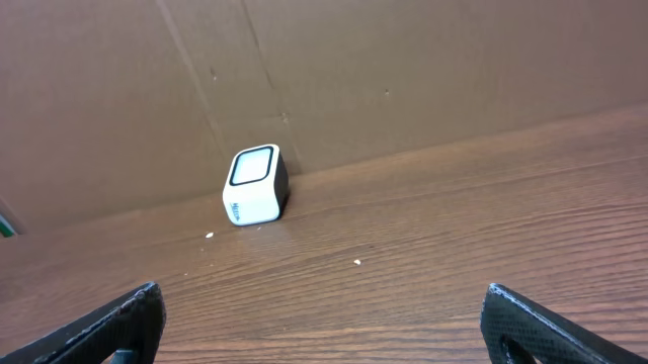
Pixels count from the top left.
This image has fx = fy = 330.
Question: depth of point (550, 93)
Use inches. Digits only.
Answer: 21.2

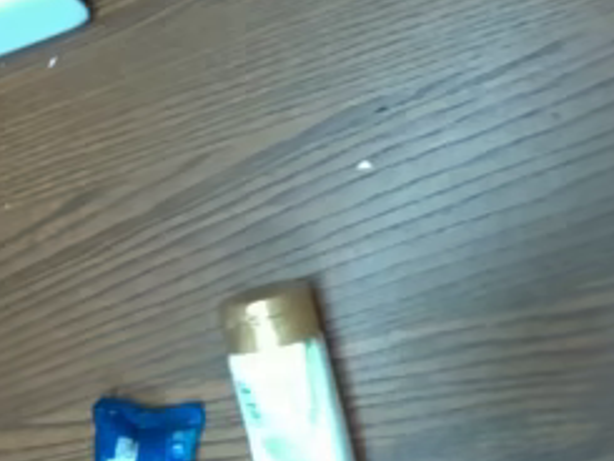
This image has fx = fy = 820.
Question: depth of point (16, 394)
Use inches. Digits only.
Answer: 18.6

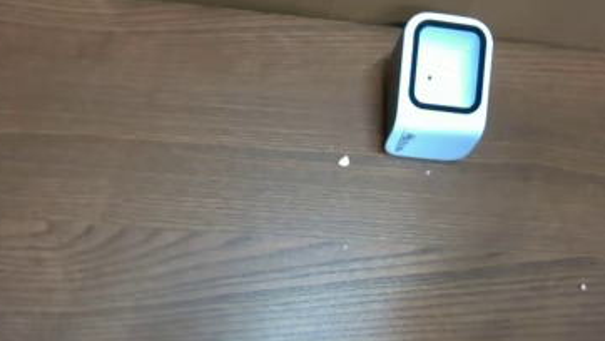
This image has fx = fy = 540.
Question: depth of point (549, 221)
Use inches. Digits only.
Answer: 22.3

